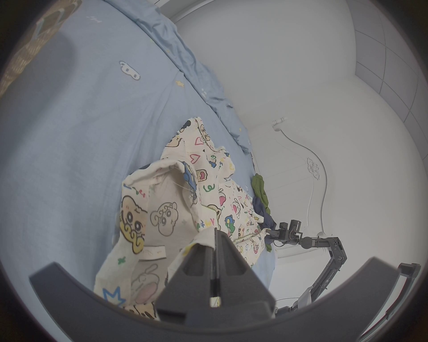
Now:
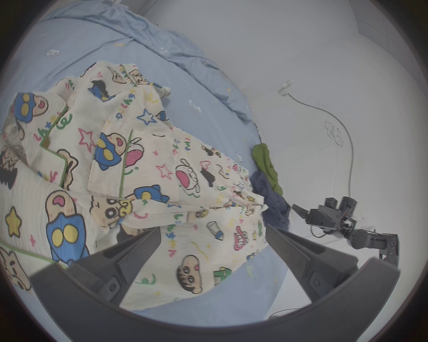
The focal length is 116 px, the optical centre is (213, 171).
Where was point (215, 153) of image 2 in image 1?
[240, 190]
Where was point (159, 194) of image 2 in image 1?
[232, 219]
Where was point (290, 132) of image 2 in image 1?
[278, 163]
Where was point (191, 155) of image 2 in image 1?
[236, 194]
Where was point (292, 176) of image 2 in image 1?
[277, 200]
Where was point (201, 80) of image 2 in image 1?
[224, 122]
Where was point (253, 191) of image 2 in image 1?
[256, 213]
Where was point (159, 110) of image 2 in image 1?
[231, 173]
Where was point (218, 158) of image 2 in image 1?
[241, 192]
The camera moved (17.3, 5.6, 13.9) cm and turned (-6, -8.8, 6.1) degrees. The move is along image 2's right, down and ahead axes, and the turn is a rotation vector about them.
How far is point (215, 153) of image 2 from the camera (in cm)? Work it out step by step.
Same point in image 1: (240, 190)
Lens distortion: small
With the camera's turn undone = (240, 190) rotated by (6, 8.8, -6.1) degrees = (261, 174)
Shift in x = 261 − 215 = 46 px
Pixels from centre = 261 − 213 = 48 px
Depth = (focal length × move right − pixels from centre × move ahead) ÷ shift = (116 × 17.3 − 48 × 13.9) ÷ 46 = (2006.8 − 667.2) ÷ 46 = 1339.6 ÷ 46 = 29.1 cm
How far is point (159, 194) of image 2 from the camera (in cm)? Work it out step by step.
Same point in image 1: (232, 219)
Lens distortion: too large to triangulate
Depth by eye ≈ 14.2 cm
